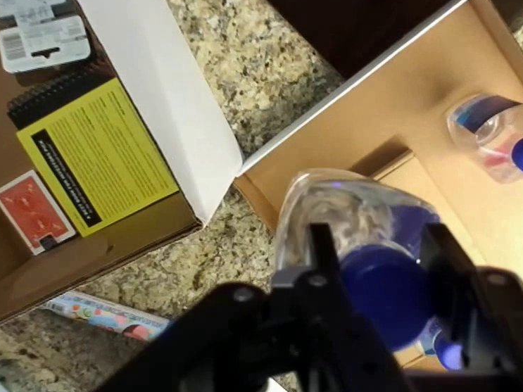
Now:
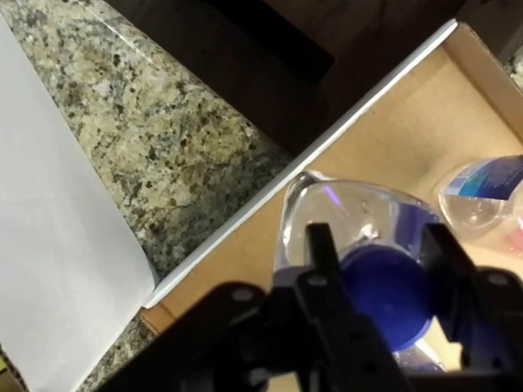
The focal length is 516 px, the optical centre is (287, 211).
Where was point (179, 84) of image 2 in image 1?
[266, 21]
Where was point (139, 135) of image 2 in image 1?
[236, 57]
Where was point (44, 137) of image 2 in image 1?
[181, 66]
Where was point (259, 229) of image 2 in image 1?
[313, 130]
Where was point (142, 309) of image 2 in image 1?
[235, 178]
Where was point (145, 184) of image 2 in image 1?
[239, 92]
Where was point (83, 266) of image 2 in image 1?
[207, 154]
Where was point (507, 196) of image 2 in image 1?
[475, 131]
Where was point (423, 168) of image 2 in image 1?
[440, 95]
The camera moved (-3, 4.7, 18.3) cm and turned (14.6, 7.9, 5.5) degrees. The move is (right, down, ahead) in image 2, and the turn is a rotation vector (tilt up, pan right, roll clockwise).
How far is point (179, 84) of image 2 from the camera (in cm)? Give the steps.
Match in image 1: (266, 21)
Lens distortion: small
Without the rotation = (266, 21) rotated by (-14.6, -7.9, -5.5) degrees = (186, 164)
Parallax in y = 164 − 84 = 80 px
Pixels from centre = 164 − 211 = -47 px
Depth = (focal length × move down − pixels from centre × move ahead) / parallax = (516 × 4.7 − (-47) × 18.3) / 80 = (2425.2 − (-860.1)) / 80 = 3285.3 / 80 = 41.1 cm
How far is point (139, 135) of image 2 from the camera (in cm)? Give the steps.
Match in image 1: (236, 57)
Lens distortion: small
Without the rotation = (236, 57) rotated by (-14.6, -7.9, -5.5) degrees = (158, 200)
Parallax in y = 200 − 135 = 65 px
Pixels from centre = 200 − 211 = -11 px
Depth = (focal length × move down − pixels from centre × move ahead) / parallax = (516 × 4.7 − (-11) × 18.3) / 65 = (2425.2 − (-201.3)) / 65 = 2626.5 / 65 = 40.4 cm
